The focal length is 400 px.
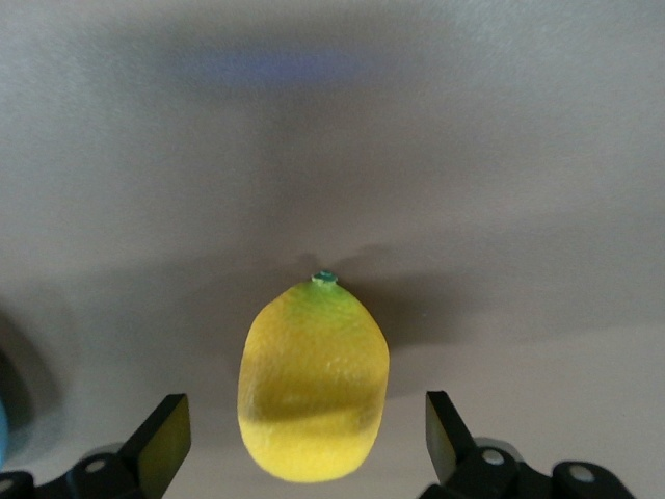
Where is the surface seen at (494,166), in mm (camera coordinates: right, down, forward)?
(59, -31, 149)

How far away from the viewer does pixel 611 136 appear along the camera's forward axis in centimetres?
14.0

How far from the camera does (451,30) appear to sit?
12.9 centimetres

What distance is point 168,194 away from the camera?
169 millimetres

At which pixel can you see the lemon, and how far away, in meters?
(313, 391), 0.142 meters

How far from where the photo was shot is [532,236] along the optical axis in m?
0.161

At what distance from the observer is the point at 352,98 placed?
14.3 cm

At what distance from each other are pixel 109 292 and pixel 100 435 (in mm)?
120

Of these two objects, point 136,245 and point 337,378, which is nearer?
point 337,378

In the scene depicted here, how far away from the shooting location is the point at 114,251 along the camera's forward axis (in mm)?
186

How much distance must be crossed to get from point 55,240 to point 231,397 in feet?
0.396

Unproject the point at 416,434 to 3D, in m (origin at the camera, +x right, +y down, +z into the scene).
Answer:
(0.046, 0.103, 0.226)

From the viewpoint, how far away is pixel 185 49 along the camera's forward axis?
0.140m

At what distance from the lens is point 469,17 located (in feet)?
0.417

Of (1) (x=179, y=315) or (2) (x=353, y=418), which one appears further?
(1) (x=179, y=315)

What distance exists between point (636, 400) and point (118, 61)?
275 mm

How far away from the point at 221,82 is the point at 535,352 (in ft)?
0.591

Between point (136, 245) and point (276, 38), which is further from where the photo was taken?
point (136, 245)
